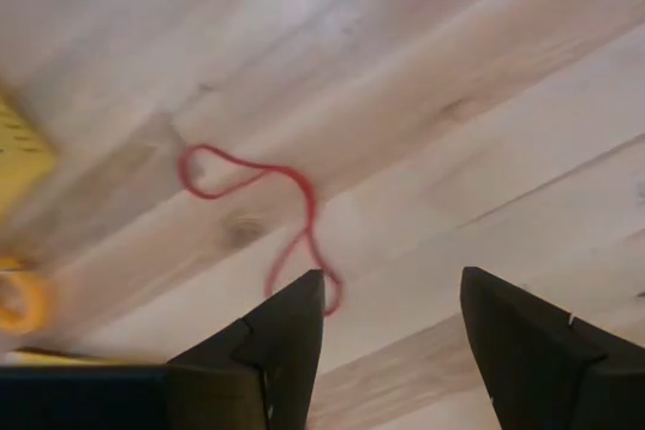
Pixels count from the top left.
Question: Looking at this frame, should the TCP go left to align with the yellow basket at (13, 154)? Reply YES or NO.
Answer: YES

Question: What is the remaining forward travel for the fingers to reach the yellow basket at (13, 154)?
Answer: 8.1 centimeters

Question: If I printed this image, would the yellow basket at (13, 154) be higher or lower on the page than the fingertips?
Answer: higher

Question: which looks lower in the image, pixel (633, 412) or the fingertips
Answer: pixel (633, 412)

